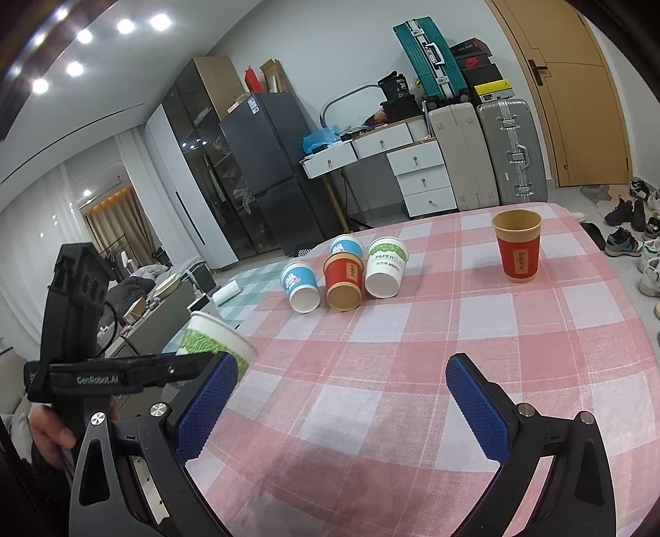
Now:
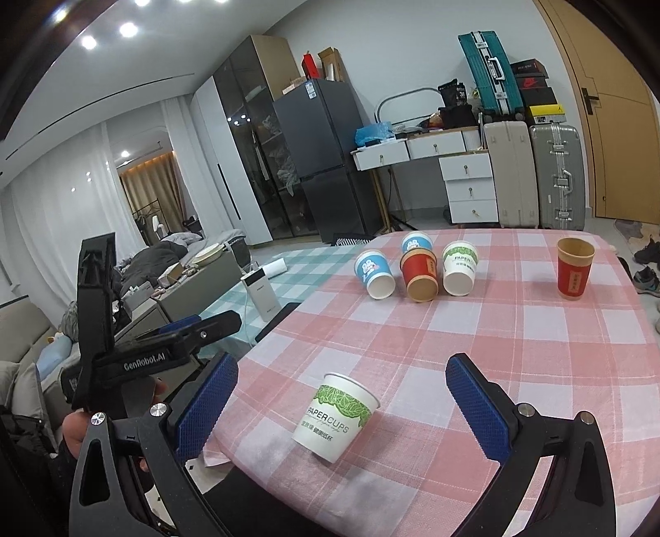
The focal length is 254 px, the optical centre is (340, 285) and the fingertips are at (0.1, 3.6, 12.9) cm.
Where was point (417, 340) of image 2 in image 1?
[336, 355]
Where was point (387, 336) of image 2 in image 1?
[308, 353]
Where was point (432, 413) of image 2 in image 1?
[342, 436]
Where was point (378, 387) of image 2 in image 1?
[293, 410]
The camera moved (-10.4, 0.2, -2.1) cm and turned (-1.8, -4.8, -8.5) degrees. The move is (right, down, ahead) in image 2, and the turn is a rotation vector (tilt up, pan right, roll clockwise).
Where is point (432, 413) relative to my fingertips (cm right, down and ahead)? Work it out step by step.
Match in image 1: (342, 436)
Lens distortion: too large to triangulate
Depth ≈ 25.2 cm
Right of the camera ≈ 10.6 cm
Down from the camera ≈ 14.8 cm
From the fingertips = (right, down, depth) - fingertips = (10.6, 14.8, 25.2) - (0.1, 3.6, 12.9) = (10.5, 11.2, 12.3) cm
Between the fingers? no
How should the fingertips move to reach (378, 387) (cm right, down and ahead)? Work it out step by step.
Match in image 1: (293, 410)
Lens distortion: too large to triangulate
Depth ≈ 31.1 cm
Right of the camera ≈ 5.0 cm
Down from the camera ≈ 13.4 cm
From the fingertips = (right, down, depth) - fingertips = (5.0, 13.4, 31.1) - (0.1, 3.6, 12.9) = (4.9, 9.8, 18.2) cm
Between the fingers? no
